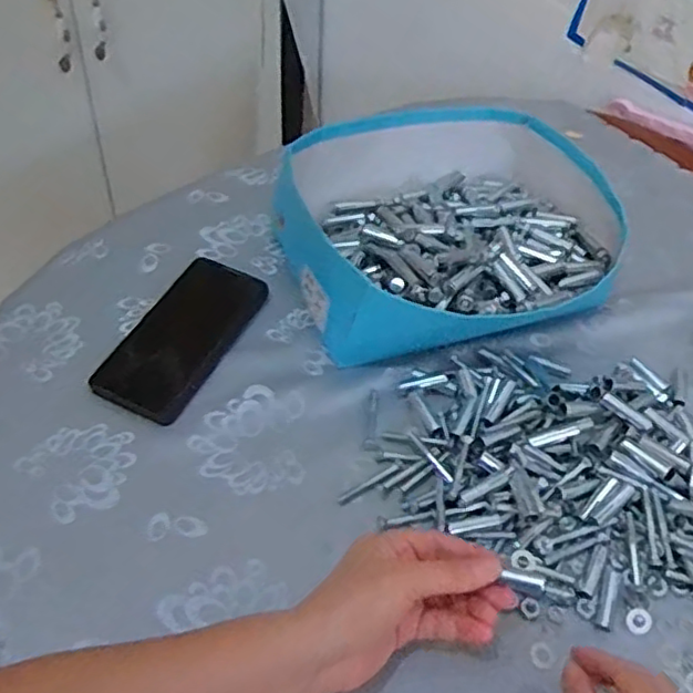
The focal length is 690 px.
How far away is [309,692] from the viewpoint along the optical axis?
365 millimetres

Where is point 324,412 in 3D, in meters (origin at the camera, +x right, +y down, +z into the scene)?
(-0.017, 0.053, 0.558)

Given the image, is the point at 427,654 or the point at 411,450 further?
the point at 411,450

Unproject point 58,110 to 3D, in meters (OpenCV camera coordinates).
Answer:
(-0.515, -0.422, 1.235)

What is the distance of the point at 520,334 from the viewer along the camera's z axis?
62.8 centimetres

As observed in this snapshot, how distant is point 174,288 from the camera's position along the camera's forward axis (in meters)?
0.617

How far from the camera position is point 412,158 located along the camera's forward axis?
0.721m

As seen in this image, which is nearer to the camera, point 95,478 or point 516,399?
point 95,478

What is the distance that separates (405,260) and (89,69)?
0.883 m

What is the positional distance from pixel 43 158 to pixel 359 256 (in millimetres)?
920

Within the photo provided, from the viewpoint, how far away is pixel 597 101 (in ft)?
3.109

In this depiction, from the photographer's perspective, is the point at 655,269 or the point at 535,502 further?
the point at 655,269

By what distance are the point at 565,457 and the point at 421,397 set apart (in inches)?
4.73

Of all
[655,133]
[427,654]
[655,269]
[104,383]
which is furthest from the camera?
[655,133]

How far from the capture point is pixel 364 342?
0.563 metres

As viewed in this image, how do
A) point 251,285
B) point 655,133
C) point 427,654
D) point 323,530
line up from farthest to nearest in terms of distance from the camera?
point 655,133, point 251,285, point 323,530, point 427,654

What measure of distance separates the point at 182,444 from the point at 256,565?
0.111 metres

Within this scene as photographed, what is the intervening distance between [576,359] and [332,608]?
0.353 m

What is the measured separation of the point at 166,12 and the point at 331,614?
1.144 meters

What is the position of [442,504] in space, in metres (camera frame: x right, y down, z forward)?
(0.069, 0.113, 0.496)

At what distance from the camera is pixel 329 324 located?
0.573 meters

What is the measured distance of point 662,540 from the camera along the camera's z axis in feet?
1.617

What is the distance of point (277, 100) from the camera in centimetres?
136.6
